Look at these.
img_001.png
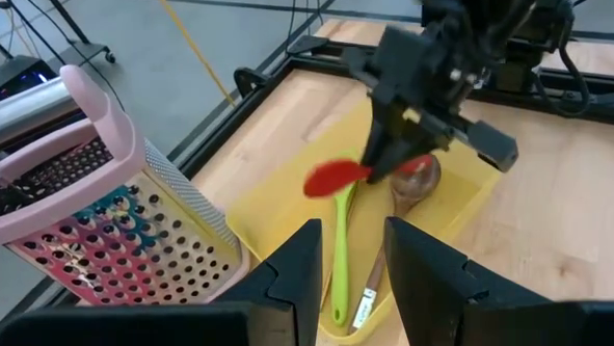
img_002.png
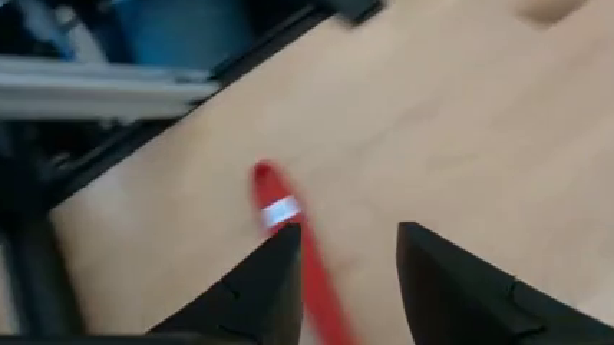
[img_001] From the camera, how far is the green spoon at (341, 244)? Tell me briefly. Maybe 14.6 in.
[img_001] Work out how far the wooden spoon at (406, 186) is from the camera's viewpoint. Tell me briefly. Roughly 15.3 in from the viewpoint.
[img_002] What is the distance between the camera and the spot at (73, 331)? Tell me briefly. 7.7 in, roughly.
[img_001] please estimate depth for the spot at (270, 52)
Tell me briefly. Around 89.8 in.
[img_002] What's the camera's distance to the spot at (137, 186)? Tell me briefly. 9.4 in, roughly.
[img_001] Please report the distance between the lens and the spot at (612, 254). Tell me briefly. 12.3 in.
